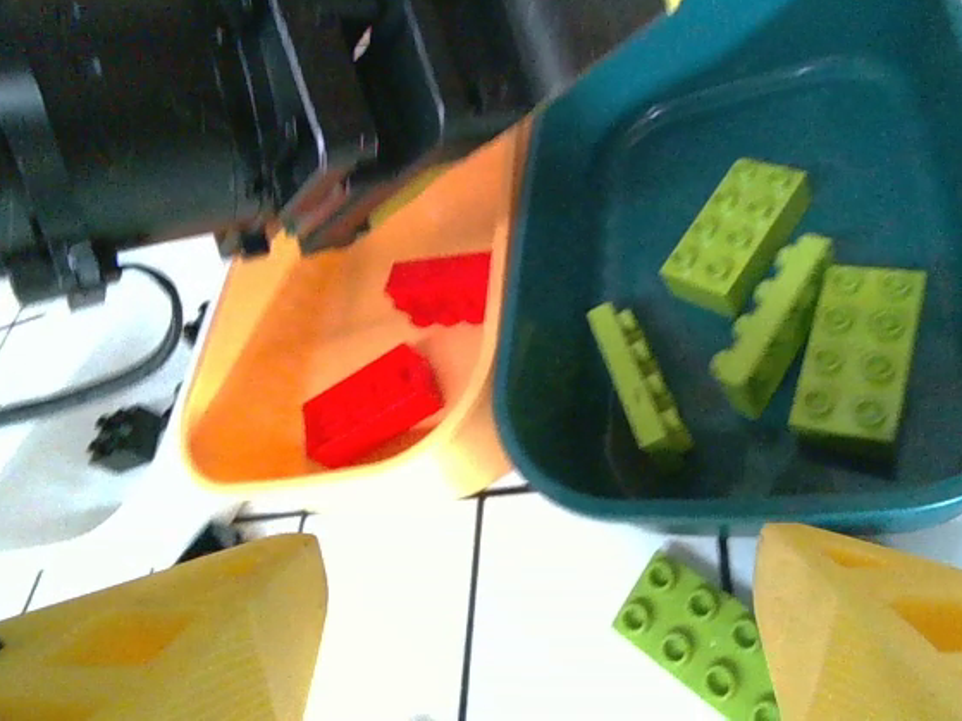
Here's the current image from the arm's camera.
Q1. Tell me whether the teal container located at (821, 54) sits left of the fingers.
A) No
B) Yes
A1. A)

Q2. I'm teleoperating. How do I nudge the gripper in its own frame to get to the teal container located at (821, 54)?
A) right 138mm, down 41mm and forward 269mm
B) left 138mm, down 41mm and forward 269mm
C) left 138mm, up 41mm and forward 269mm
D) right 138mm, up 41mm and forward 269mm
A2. D)

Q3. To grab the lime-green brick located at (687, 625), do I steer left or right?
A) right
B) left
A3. A)

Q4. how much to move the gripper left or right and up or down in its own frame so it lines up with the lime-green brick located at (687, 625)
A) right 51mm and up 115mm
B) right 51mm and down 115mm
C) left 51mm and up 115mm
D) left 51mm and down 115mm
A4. B)

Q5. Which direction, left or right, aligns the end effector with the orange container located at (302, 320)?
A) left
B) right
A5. A)

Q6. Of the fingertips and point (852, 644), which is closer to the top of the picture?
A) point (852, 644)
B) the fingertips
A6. B)

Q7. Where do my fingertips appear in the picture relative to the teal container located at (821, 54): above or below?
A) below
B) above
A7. A)

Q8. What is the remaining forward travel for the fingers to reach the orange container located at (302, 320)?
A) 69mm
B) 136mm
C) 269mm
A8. C)

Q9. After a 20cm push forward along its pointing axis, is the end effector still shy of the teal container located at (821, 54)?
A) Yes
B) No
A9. A)

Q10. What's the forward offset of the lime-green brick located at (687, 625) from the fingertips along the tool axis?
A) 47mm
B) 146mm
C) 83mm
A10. C)

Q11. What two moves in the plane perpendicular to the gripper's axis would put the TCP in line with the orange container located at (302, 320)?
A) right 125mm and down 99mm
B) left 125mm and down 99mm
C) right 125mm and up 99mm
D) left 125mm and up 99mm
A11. B)

